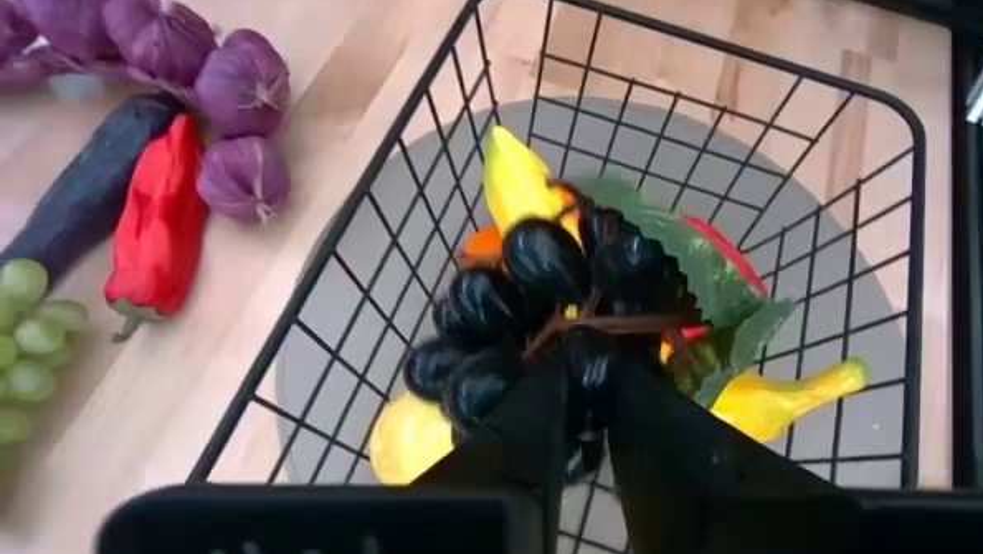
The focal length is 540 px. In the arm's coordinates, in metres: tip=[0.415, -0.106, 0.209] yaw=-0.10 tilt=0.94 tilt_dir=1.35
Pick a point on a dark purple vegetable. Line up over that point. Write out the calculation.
Dark purple vegetable: at (71, 222)
Where the gripper would land: (491, 542)
Offset right in the picture ≈ -0.253 m
Offset up in the picture ≈ 0.159 m
Picture right, in the arm's axes = (cos(yaw), sin(yaw)) = (cos(-0.10), sin(-0.10)) = (0.995, -0.100)
Picture up, in the arm's axes = (-sin(yaw), cos(yaw)) = (0.100, 0.995)
Move = offset right · picture right + offset up · picture up = -0.253 · (0.995, -0.100) + 0.159 · (0.100, 0.995) = (-0.236, 0.184) m
Goal = tip + move = (0.415, -0.106) + (-0.236, 0.184) = (0.179, 0.078) m
Distance to move = √((-0.236)² + 0.184²) = 0.299 m
Lined up before the move (within 0.02 m)? 0.299 ≥ 0.02, so no
